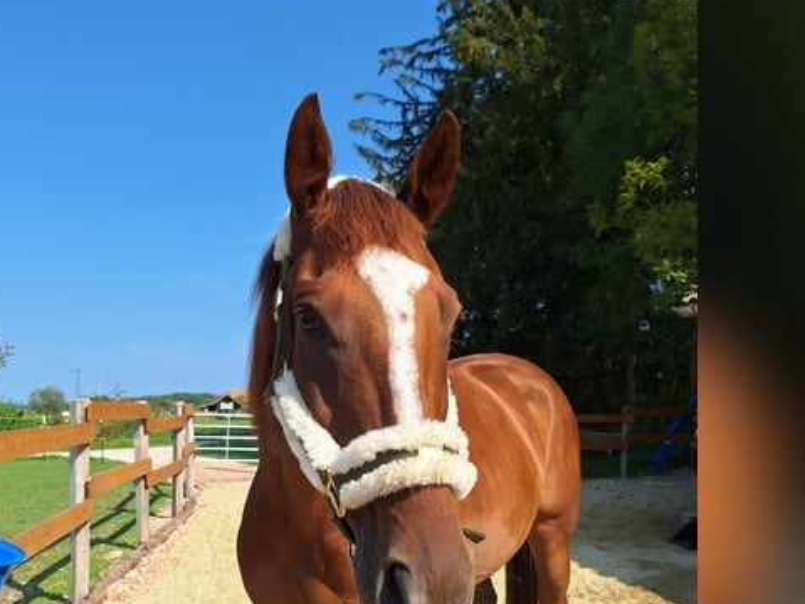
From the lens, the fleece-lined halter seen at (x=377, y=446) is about 117.1 cm away.
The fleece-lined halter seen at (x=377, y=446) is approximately 26.7 cm in width.
